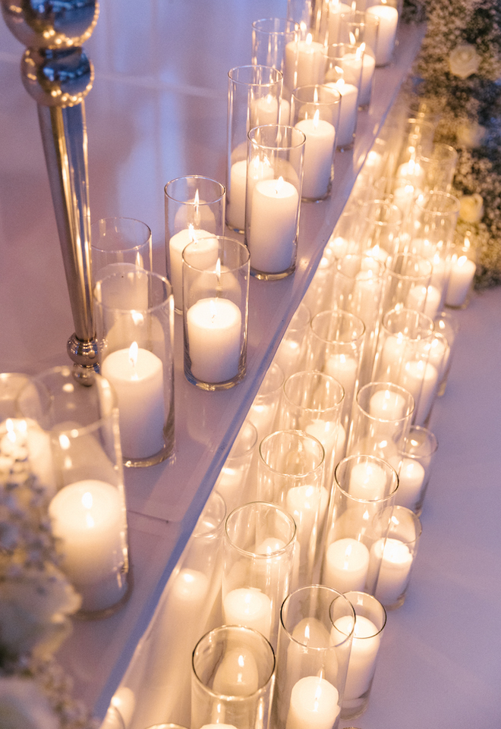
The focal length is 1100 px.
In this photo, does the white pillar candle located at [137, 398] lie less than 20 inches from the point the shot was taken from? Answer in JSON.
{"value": false}
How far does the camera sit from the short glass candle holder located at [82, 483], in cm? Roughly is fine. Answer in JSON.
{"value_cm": 102}
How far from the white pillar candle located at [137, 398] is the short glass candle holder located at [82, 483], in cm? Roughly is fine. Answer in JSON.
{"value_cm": 18}
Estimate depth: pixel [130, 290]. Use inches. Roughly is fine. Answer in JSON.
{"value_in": 50}
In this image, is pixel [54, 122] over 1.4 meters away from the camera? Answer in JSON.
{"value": false}
